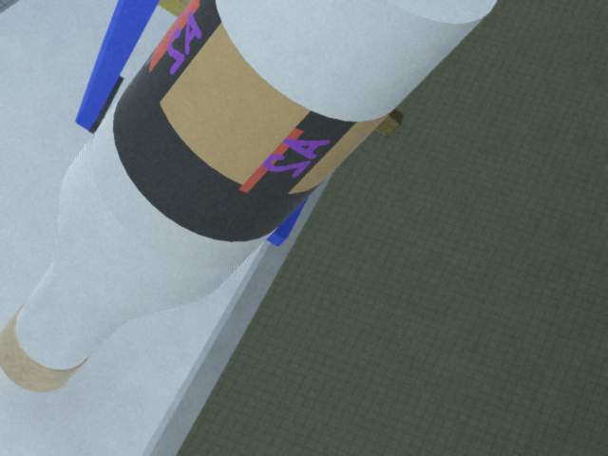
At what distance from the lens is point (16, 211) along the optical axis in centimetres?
54.8

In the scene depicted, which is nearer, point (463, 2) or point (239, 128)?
point (463, 2)

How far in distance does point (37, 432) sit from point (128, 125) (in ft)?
0.552

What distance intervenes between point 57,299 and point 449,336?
43.46 inches

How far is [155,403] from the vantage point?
48.9 centimetres

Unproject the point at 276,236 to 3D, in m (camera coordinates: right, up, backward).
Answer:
(-0.008, -0.002, -0.401)

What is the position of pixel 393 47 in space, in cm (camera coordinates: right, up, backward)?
(2.1, 4.3, -30.7)

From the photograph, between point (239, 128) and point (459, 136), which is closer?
point (239, 128)

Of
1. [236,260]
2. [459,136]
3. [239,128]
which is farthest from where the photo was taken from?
[459,136]

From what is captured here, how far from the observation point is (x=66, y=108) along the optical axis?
1.917 ft

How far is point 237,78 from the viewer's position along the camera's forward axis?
325mm

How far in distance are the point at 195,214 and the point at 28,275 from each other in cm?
18.9

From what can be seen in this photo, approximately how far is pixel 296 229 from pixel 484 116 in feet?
3.857

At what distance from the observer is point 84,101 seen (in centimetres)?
39.0

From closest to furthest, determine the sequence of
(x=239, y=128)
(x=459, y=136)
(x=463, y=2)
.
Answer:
(x=463, y=2), (x=239, y=128), (x=459, y=136)

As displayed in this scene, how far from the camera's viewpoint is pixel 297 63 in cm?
31.4

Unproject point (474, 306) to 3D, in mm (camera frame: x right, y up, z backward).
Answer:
(199, -92, -1522)

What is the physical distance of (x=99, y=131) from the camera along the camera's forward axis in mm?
381

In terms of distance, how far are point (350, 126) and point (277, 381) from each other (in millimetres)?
1152

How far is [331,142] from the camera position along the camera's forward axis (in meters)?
0.337

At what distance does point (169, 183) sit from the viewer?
13.95 inches

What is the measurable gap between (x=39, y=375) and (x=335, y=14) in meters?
0.209

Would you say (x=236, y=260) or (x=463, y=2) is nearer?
(x=463, y=2)
